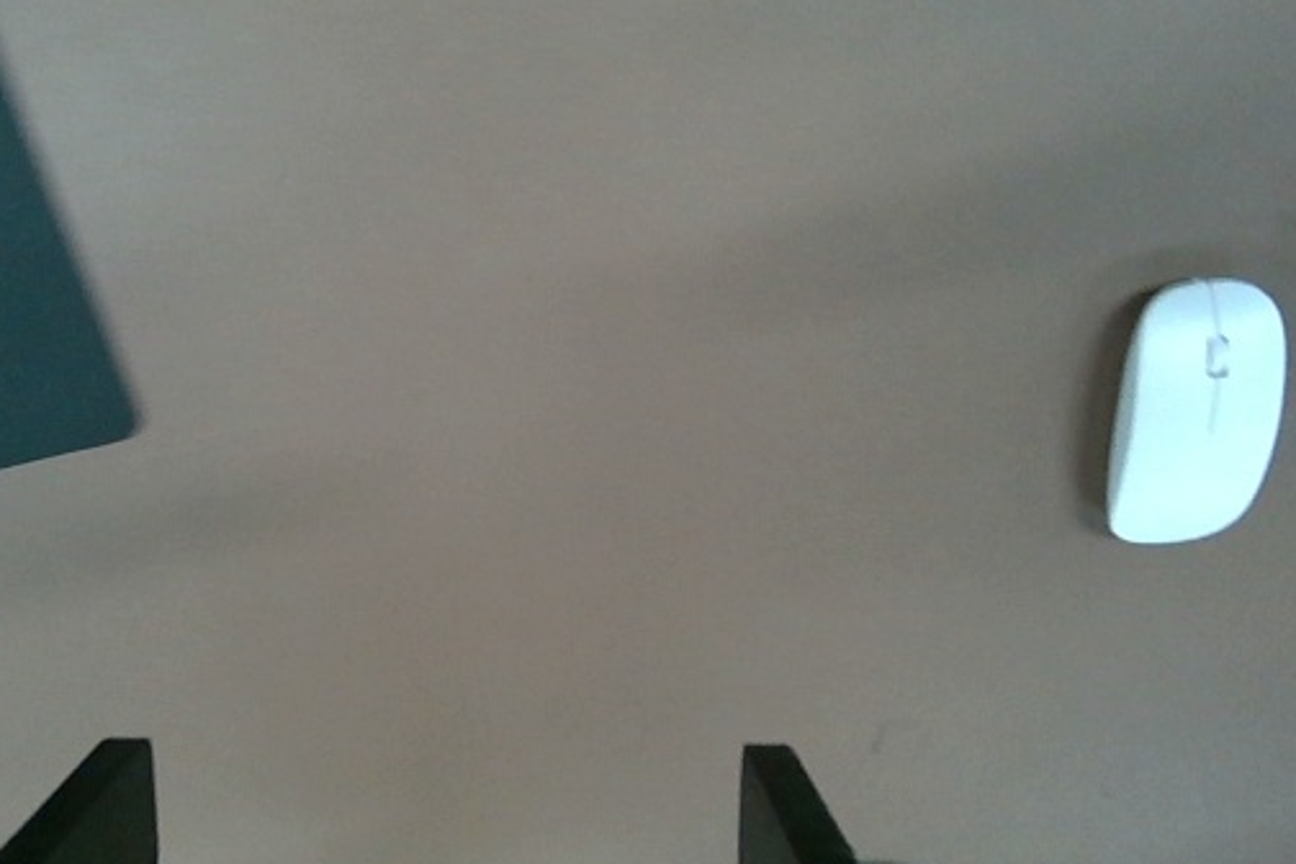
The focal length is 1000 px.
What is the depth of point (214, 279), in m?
0.390
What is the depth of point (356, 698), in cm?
46.0
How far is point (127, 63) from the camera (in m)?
0.362
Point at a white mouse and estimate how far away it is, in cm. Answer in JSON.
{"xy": [1202, 397], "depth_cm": 38.3}
